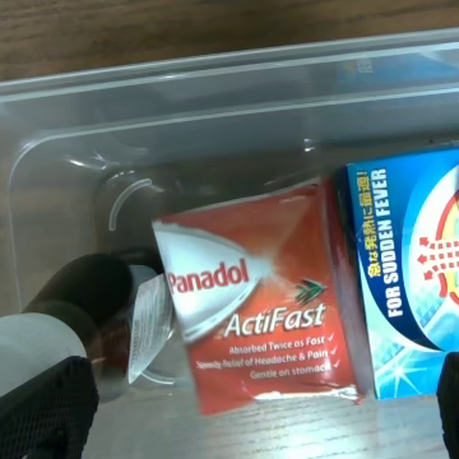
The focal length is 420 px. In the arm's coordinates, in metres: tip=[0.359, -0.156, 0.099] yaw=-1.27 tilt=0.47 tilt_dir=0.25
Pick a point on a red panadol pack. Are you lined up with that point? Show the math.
Red panadol pack: at (251, 250)
Spot straight below the gripper: (250, 319)
Offset right in the image ≈ 0.000 m
Offset up in the image ≈ 0.027 m
Image right, in the arm's axes = (cos(yaw), sin(yaw)) = (cos(-1.27), sin(-1.27)) = (0.296, -0.955)
Image up, in the arm's axes = (-sin(yaw), cos(yaw)) = (0.955, 0.296)
Move = offset right × image right + offset up × image up = 0.000 × (0.296, -0.955) + 0.027 × (0.955, 0.296) = (0.026, 0.008) m
Goal = tip + move = (0.359, -0.156) + (0.026, 0.008) = (0.385, -0.148) m
Distance to move = √(0.026² + 0.008²) = 0.027 m
Lined up (within 0.02 m)? 0.027 ≥ 0.02, so no
